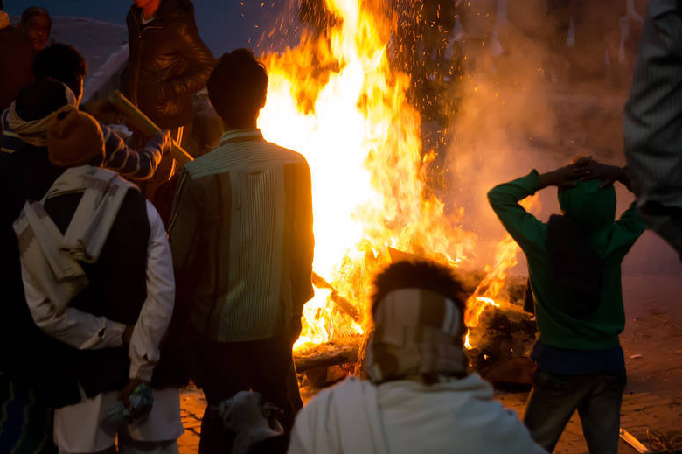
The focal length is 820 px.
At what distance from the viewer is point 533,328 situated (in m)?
7.11

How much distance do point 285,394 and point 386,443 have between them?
2.01 metres

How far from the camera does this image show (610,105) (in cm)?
1412

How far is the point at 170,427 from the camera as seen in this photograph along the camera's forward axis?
351 centimetres

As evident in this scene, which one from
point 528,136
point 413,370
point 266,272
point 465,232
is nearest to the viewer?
point 413,370

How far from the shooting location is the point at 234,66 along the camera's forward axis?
149 inches

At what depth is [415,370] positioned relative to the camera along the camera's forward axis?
2106 millimetres

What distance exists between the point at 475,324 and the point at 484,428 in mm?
5186

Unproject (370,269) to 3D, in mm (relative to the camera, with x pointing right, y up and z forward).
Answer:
(271, -398, 7680)

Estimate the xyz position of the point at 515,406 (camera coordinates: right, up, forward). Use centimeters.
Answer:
(134, -138, 641)

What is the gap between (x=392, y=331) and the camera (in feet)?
7.06

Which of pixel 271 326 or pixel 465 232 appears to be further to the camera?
pixel 465 232

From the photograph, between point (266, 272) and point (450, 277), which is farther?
point (266, 272)

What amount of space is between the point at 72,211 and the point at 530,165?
38.3ft

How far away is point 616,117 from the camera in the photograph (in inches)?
549

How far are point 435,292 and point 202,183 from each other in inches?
69.5

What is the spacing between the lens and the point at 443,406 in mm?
2050

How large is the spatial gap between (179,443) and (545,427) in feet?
8.07

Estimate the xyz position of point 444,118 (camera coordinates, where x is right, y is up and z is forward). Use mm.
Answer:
(1772, 1857, 14159)

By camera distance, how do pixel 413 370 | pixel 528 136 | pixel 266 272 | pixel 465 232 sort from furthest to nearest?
pixel 528 136, pixel 465 232, pixel 266 272, pixel 413 370

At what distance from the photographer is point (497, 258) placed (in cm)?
836

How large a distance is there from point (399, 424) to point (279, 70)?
30.3 ft
